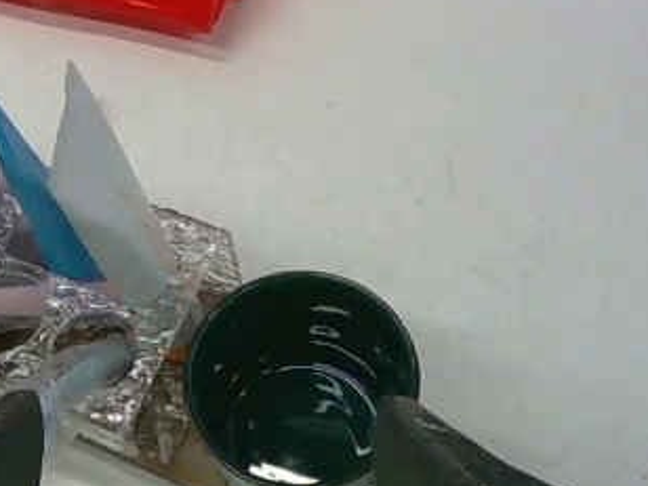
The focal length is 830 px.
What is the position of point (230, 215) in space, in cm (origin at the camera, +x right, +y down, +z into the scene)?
(-5.4, -1.5, 47.2)

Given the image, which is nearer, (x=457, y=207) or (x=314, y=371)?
(x=314, y=371)

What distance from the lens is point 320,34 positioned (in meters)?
0.536

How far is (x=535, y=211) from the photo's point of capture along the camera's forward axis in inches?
18.57

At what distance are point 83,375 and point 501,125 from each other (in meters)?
0.303

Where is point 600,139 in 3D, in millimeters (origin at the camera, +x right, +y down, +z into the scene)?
(154, -57, 494)

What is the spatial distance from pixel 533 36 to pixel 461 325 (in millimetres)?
197

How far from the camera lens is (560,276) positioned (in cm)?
45.3

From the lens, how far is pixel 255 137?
49.8cm

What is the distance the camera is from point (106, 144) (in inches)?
10.88

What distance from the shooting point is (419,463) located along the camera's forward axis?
0.385 ft

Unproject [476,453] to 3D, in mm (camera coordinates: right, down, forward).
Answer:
(20, 28, 113)

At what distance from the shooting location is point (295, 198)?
1.566 ft

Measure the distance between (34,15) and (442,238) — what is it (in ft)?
1.020

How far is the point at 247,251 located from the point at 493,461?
358mm

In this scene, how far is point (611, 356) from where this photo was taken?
43.1 cm

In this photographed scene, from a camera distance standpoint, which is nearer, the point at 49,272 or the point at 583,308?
the point at 49,272

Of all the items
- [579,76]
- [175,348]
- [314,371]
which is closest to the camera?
[175,348]

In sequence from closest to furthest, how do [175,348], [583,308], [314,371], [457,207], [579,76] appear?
[175,348] < [314,371] < [583,308] < [457,207] < [579,76]

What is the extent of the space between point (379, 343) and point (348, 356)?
0.109 feet

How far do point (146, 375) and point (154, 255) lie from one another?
4.7 centimetres

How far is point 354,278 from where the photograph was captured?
0.453 metres

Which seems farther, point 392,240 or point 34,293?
point 392,240
